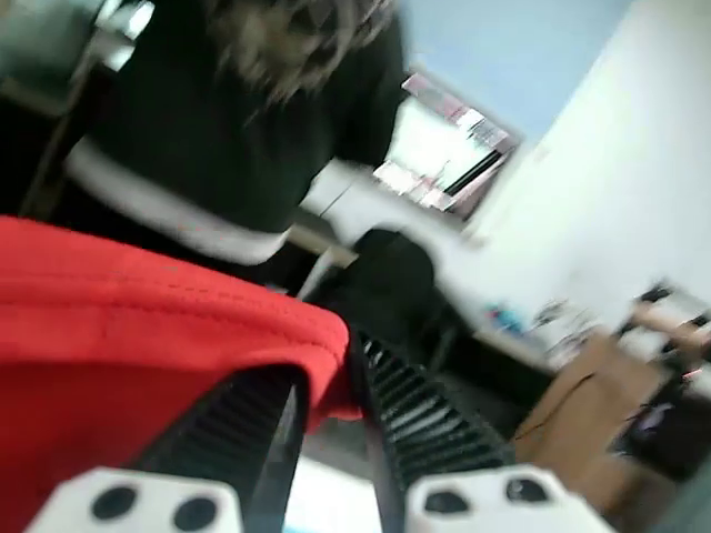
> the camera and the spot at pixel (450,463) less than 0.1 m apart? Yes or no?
Yes
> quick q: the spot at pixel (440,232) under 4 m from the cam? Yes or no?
Yes
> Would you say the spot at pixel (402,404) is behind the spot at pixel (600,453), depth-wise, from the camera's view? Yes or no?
No
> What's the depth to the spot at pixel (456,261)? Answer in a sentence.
Looking through the camera, the spot at pixel (456,261) is about 2.24 m away.
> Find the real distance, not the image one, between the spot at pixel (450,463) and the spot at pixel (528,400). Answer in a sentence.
The straight-line distance between the spot at pixel (450,463) and the spot at pixel (528,400) is 1.96 m.
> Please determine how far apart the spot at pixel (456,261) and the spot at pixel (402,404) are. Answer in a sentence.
The 3D distance between the spot at pixel (456,261) and the spot at pixel (402,404) comes to 2.17 m.
